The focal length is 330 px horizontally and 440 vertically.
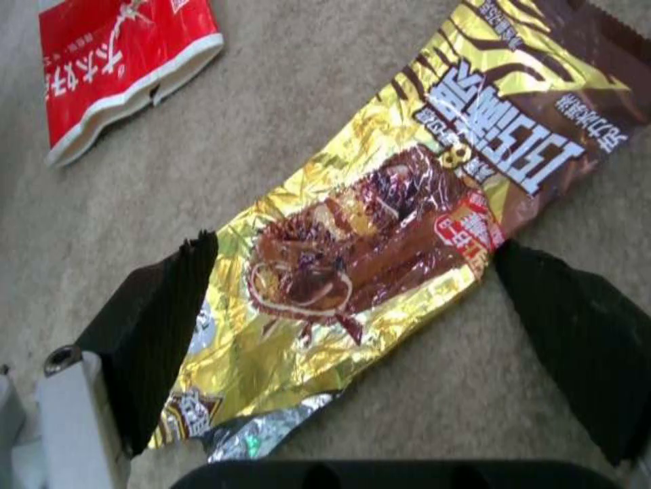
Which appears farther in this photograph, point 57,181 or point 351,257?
point 57,181

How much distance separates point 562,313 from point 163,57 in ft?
0.81

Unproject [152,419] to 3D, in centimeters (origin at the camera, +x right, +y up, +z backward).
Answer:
(-4.2, -3.2, -8.0)

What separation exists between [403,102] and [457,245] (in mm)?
47

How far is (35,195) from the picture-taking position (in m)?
0.26

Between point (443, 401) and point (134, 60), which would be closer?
point (443, 401)

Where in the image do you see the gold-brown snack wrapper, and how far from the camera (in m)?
[380, 238], 0.116 m

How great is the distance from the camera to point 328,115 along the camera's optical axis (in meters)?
0.16

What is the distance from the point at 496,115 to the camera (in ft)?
0.36

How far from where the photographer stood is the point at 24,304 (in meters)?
0.22

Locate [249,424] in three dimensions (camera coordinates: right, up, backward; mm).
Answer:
(-26, -46, -114)

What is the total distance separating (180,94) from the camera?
0.729 ft

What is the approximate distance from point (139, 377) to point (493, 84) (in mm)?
123

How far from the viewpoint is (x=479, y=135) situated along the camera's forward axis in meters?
0.11

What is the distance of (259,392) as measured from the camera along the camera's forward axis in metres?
0.12

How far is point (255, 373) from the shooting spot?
117 millimetres

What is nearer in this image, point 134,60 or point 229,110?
point 229,110
